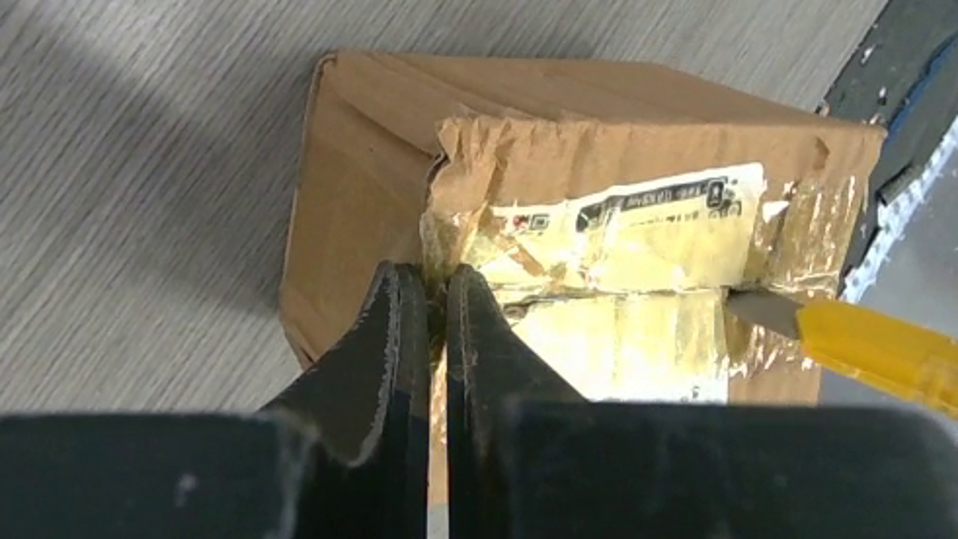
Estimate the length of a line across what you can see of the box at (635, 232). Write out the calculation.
Actual size ≈ 13.7 cm
Endpoints: (299, 192), (843, 257)
Size in pixels = √((843 − 299)² + (257 − 192)²) = 548 px
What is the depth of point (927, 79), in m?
0.383
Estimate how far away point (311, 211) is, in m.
0.193
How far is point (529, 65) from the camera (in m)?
0.211
